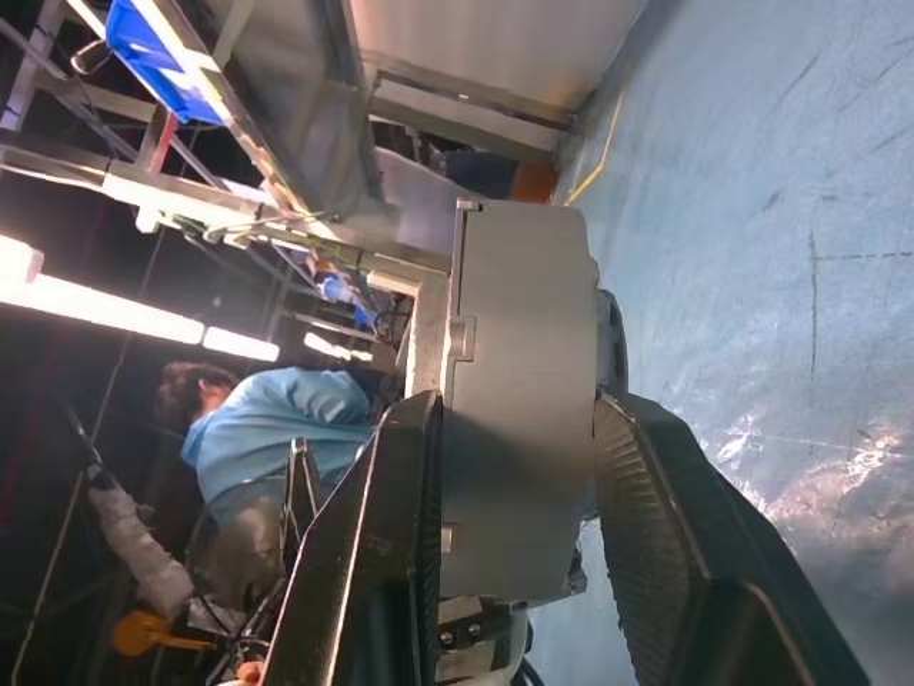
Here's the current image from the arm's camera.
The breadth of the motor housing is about 2.5 cm.
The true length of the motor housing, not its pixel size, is 7.7 cm.
